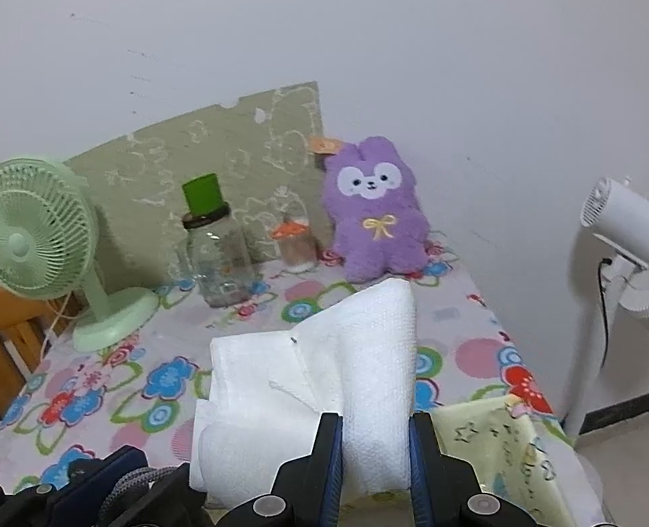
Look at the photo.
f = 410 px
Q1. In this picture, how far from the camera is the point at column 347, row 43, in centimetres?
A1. 57.7

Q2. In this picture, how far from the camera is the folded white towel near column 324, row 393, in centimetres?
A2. 13.1

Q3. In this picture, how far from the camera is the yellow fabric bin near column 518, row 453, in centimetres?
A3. 18.5

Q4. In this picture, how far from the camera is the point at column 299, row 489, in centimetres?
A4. 8.0

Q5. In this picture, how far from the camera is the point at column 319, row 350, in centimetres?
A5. 14.0

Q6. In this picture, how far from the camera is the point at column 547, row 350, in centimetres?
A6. 81.4

